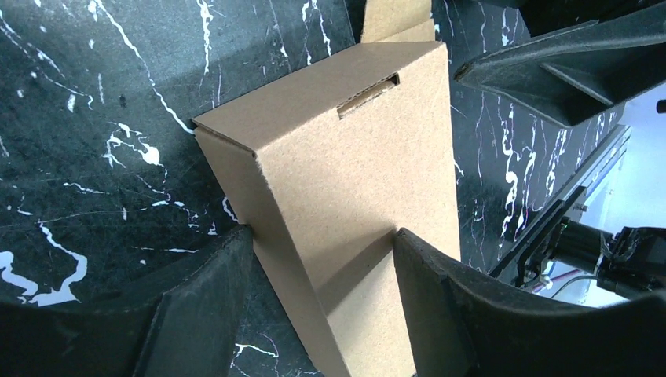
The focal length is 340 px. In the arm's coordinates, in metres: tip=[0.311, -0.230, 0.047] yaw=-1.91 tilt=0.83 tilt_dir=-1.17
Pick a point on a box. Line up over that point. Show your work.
Box: at (327, 147)
Spot straight below the gripper: (321, 232)
Offset right in the picture: about -0.015 m
Offset up in the picture: about 0.043 m
Picture right, in the arm's axes = (cos(yaw), sin(yaw)) = (cos(-1.91), sin(-1.91)) = (-0.333, -0.943)
Picture up, in the arm's axes = (-sin(yaw), cos(yaw)) = (0.943, -0.333)
Move = offset right * picture right + offset up * picture up = -0.015 * (-0.333, -0.943) + 0.043 * (0.943, -0.333) = (0.046, 0.000) m
Goal = tip + move = (0.311, -0.230) + (0.046, 0.000) = (0.357, -0.230) m
Distance to move = sqrt(0.046^2 + 0.000^2) = 0.046 m
Already lined up (within 0.02 m)? 0.046 >= 0.02, so no
